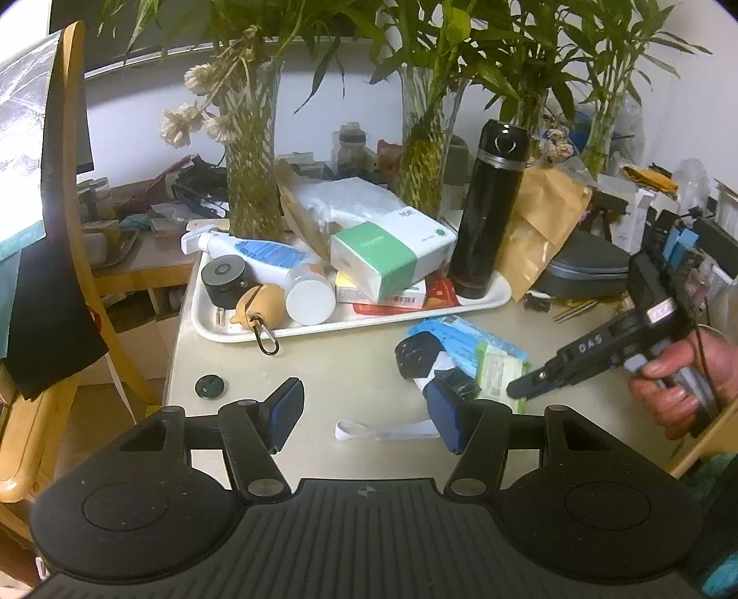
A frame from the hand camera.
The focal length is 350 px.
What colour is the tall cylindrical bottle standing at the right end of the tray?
The tall bottle is black.
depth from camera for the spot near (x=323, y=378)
Somewhere near 33.9 cm.
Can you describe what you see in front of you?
Above my black gripper there is a cluttered table with a tray of boxes and containers, leafy plants in vases behind it, a wooden chair on the left, and a person's hand holding a black device on the right.
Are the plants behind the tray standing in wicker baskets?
No, they're in clear glass vases.
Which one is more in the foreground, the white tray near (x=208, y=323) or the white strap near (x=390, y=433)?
Going with the white strap.
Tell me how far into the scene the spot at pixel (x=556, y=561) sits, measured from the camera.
Estimated at 3.6 cm.
